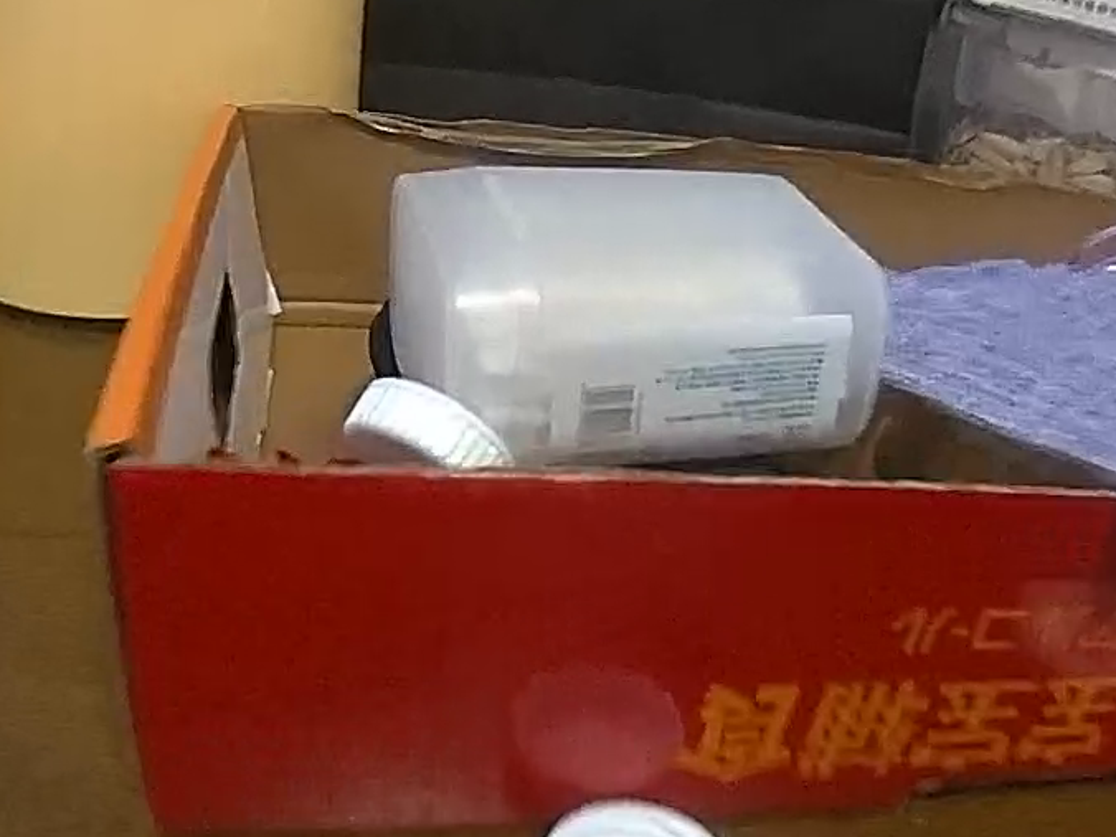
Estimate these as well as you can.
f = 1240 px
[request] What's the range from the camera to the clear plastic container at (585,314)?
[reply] The z-distance from the camera to the clear plastic container at (585,314) is 20.4 centimeters.
